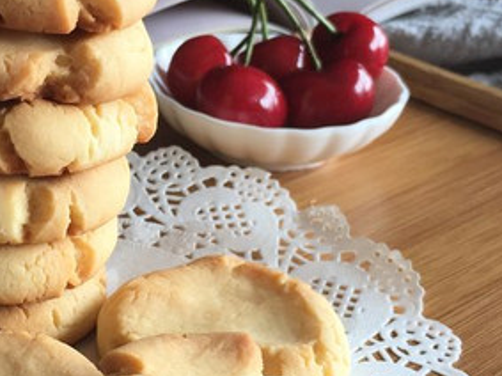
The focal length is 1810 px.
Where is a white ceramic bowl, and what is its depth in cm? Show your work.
Pixel: (277, 139)
Opposite edges: (162, 116), (389, 128)
Size in the image = sqrt((389 - 162)^2 + (128 - 116)^2) = 227 px
Physical size ≈ 6.8 cm
Distance from the camera = focal length * physical size / size in the image = 1810 * 6.8 / 227 = 54.2 cm
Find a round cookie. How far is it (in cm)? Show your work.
Pixel: (233, 309)
Opposite edges: (114, 293), (346, 339)
Size in the image = sqrt((346 - 114)^2 + (339 - 293)^2) = 237 px
Physical size ≈ 5.9 cm
Distance from the camera = focal length * physical size / size in the image = 1810 * 5.9 / 237 = 45.1 cm
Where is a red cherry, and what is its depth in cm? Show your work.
Pixel: (242, 96)
Opposite edges: (201, 86), (286, 107)
Size in the image = sqrt((286 - 201)^2 + (107 - 86)^2) = 88 px
Physical size ≈ 2.6 cm
Distance from the camera = focal length * physical size / size in the image = 1810 * 2.6 / 88 = 53.5 cm
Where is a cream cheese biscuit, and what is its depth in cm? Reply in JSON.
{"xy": [23, 128], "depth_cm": 42.7}
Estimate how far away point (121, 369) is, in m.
0.412
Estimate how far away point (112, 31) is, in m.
0.432
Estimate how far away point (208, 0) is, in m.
0.627
